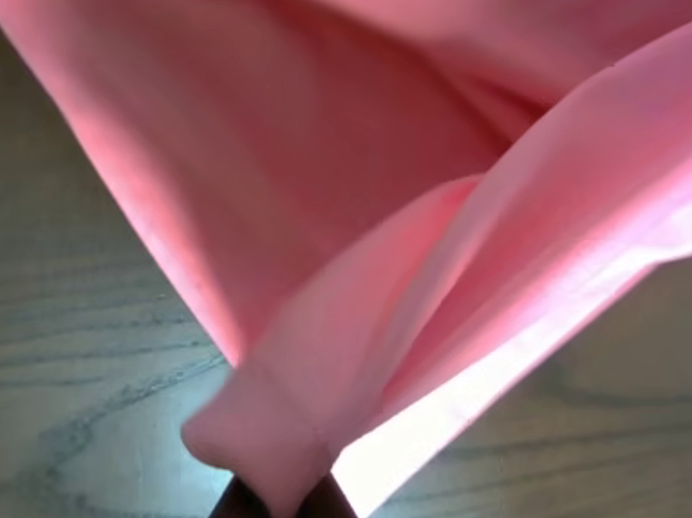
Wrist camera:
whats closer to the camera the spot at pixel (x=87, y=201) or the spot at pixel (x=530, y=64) the spot at pixel (x=87, y=201)
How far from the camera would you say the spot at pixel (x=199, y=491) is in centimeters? 22.4 centimetres
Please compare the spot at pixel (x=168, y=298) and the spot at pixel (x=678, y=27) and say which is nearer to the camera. the spot at pixel (x=168, y=298)
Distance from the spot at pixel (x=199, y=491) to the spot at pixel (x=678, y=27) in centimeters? 26.1 centimetres
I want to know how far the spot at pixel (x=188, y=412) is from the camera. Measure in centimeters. 21.8 centimetres
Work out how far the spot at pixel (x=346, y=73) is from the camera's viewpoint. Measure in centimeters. 21.7 centimetres
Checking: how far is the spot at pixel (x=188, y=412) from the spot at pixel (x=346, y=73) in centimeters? 14.0 centimetres
